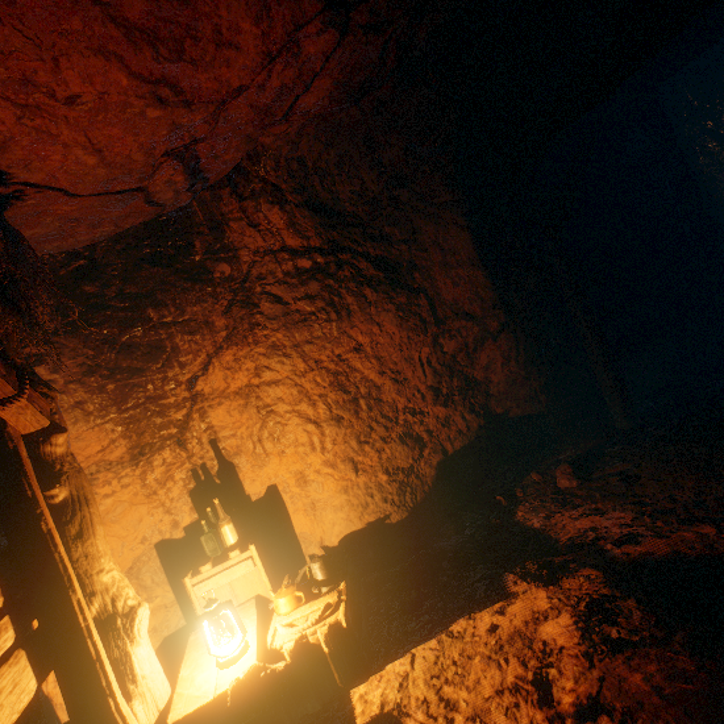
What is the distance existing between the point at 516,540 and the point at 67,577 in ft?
12.3

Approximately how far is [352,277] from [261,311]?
44.7 inches

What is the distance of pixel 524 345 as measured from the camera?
19.2 feet

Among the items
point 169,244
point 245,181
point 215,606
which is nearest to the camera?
point 215,606

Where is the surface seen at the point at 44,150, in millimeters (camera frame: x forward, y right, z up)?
(2939, -2231, 1491)

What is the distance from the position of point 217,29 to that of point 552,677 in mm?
4418

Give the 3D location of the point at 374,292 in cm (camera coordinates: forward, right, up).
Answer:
(514, 16, 86)

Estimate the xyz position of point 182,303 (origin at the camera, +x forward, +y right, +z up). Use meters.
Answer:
(4.85, -2.05, 0.68)

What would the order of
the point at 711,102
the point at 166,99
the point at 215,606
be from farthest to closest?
the point at 711,102 → the point at 215,606 → the point at 166,99

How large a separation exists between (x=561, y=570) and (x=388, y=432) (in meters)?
2.33

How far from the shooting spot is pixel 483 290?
5447 millimetres

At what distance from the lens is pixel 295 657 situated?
323cm

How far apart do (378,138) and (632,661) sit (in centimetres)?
495

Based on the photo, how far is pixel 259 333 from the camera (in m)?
4.77

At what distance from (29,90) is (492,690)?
4.61 meters

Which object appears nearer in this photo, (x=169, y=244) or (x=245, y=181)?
(x=245, y=181)

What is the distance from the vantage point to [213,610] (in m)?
3.16

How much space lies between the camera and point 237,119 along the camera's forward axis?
11.7ft

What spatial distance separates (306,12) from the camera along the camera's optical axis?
2.57 metres

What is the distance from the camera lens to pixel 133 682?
9.77 ft

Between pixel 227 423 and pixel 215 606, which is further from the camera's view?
pixel 227 423

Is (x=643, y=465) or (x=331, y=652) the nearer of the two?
(x=331, y=652)

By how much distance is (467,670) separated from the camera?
292cm
